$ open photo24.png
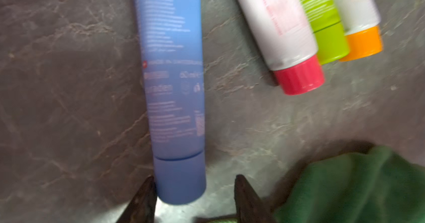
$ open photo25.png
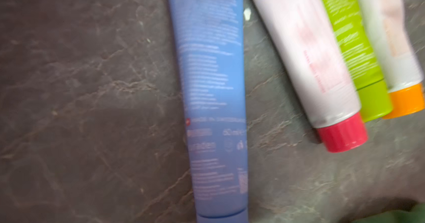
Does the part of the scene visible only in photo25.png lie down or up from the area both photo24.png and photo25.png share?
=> up
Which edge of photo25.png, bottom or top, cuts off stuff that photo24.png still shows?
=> bottom
